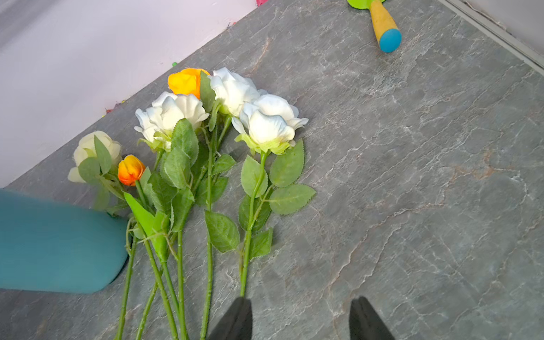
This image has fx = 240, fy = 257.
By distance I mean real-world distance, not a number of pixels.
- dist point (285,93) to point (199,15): 0.263 m
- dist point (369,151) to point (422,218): 0.085 m
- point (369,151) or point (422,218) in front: point (422,218)
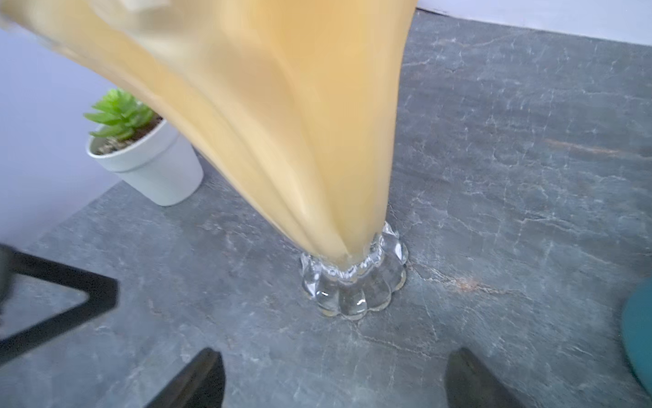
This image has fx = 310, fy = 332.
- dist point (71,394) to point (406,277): 0.277 m
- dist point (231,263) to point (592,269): 0.282 m
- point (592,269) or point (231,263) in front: point (592,269)
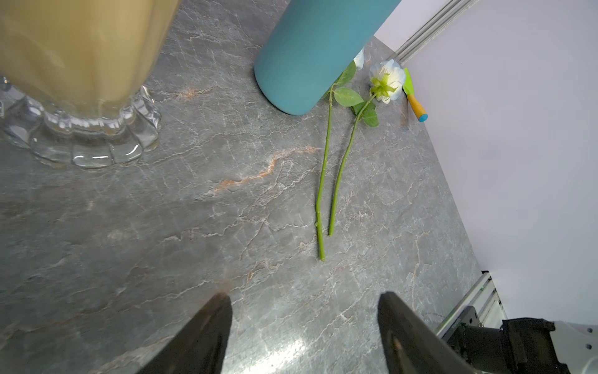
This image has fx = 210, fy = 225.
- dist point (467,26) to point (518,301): 0.725 m
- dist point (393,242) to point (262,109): 0.292 m
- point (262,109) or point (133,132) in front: point (133,132)
